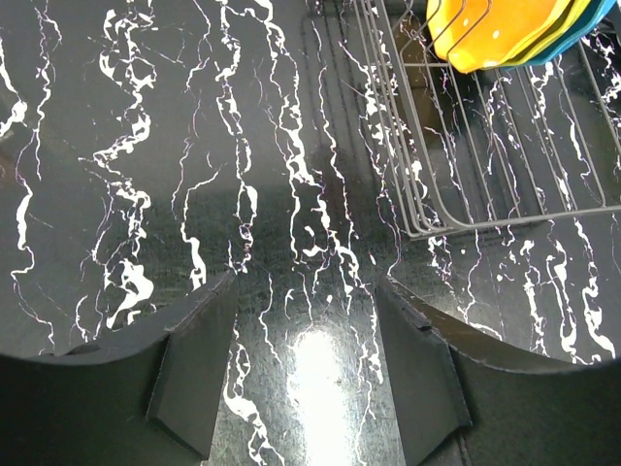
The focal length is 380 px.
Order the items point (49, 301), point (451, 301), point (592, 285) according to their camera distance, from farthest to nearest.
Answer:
point (592, 285), point (451, 301), point (49, 301)

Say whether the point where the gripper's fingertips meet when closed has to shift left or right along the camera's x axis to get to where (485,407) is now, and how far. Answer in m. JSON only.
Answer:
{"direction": "right", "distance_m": 0.030}

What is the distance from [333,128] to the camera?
40.3cm

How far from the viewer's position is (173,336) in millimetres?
83

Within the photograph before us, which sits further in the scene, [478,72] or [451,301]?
[478,72]

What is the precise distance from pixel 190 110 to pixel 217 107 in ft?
0.09

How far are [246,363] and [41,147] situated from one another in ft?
0.89

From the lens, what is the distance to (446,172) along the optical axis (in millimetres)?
419

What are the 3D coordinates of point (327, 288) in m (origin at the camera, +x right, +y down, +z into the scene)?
(0.015, 0.050, 0.361)

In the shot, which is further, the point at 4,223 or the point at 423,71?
the point at 423,71

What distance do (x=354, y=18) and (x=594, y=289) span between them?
416mm

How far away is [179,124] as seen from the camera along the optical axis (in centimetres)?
37.1

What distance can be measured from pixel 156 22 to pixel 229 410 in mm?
389

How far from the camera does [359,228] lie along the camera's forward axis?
1.256ft

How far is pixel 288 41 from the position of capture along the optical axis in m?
0.42

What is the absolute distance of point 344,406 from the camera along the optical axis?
339 millimetres

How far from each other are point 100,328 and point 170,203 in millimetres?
123

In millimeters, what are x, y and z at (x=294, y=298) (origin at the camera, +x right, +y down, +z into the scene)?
(-16, 58, 353)

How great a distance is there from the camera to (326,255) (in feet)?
1.21

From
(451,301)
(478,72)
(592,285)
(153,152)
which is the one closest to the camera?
(153,152)

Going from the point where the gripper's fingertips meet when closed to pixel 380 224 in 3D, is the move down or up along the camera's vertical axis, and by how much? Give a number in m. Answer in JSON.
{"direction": "up", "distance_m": 0.031}

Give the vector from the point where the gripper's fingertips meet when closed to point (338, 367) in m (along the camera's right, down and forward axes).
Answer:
(0.026, 0.101, 0.197)

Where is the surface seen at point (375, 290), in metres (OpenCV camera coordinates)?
(0.062, 0.053, 0.370)

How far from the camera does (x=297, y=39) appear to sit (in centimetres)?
42.2

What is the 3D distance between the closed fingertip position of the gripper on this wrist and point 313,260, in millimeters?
216

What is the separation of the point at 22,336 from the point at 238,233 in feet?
0.63

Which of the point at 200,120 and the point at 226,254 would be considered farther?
the point at 200,120
